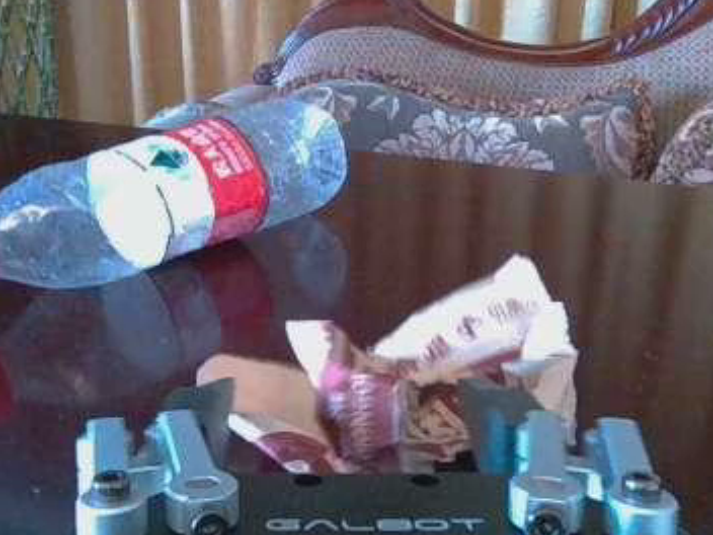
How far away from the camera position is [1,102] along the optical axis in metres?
1.95

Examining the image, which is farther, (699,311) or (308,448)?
(699,311)

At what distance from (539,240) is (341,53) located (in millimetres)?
1328

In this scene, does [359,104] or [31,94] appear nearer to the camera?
[359,104]

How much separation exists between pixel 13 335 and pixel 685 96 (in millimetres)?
1404

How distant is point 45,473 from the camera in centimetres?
23.8

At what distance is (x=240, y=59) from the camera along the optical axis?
2.44m

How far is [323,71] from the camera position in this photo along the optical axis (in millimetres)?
1539

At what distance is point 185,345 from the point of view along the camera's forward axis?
30.6cm

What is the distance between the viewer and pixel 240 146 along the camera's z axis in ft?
1.20

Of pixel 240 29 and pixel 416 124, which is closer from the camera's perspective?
pixel 416 124

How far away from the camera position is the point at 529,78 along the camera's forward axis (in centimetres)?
154.5

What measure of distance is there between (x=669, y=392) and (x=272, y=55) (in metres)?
2.24

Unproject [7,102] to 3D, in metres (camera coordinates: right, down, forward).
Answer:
(-0.894, -0.424, 1.957)

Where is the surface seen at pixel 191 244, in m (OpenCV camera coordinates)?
(-0.073, -0.011, 0.349)

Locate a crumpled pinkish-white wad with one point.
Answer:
(430, 361)

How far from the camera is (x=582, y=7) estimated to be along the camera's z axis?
2.04m

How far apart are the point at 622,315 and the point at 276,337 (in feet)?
0.46
